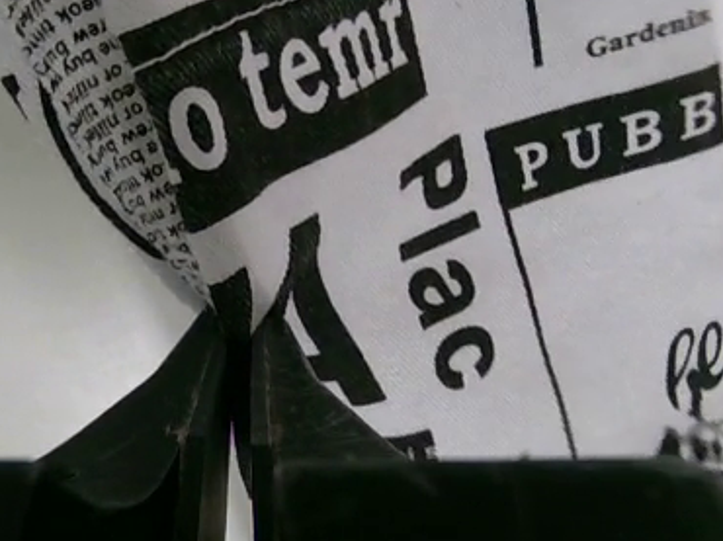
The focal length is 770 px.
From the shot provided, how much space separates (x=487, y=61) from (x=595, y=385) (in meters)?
0.088

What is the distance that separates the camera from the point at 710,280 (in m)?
0.203

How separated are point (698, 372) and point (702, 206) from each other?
0.151 ft

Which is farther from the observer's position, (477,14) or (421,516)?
(477,14)

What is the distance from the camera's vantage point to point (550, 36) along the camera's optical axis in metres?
0.169

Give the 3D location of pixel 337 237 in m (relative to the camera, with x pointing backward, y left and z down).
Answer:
(-0.162, 0.005, -0.007)

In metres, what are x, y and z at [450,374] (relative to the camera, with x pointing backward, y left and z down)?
(-0.185, -0.021, 0.024)

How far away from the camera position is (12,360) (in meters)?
0.193

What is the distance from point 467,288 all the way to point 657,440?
0.076 m

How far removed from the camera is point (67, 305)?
18.8 cm

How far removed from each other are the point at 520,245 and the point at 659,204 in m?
0.037

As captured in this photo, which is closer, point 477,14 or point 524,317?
point 477,14

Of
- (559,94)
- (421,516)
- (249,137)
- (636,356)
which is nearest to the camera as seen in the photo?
(421,516)

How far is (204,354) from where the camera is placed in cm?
11.6

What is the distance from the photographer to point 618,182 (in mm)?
187

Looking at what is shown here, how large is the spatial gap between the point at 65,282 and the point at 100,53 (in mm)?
68

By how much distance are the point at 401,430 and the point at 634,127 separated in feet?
0.290

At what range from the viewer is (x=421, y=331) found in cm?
17.9

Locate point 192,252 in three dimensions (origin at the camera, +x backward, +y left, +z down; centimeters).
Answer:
(-14.9, 3.4, -0.3)

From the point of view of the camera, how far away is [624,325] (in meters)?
0.200

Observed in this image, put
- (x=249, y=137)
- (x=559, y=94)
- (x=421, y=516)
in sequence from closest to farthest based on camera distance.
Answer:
1. (x=421, y=516)
2. (x=249, y=137)
3. (x=559, y=94)

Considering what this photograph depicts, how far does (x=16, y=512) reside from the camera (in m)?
0.039

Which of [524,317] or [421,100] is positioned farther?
[524,317]
